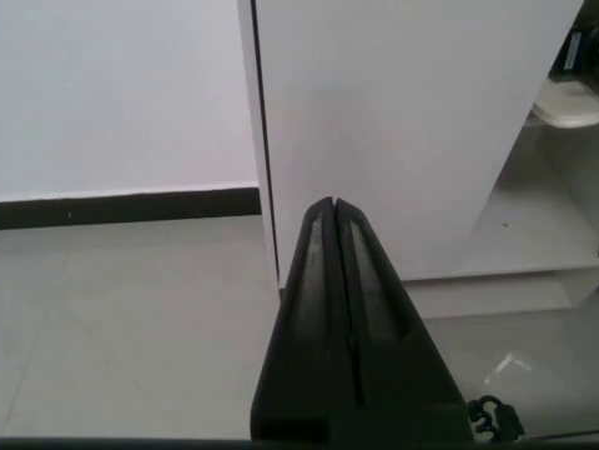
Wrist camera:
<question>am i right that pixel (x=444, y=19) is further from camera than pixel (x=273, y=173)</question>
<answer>no</answer>
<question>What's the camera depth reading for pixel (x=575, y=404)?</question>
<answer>roughly 20.7 in</answer>
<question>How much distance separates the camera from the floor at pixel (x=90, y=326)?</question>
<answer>roughly 22.9 in</answer>
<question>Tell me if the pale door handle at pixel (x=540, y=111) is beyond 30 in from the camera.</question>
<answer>I don't see any pale door handle in this image.</answer>
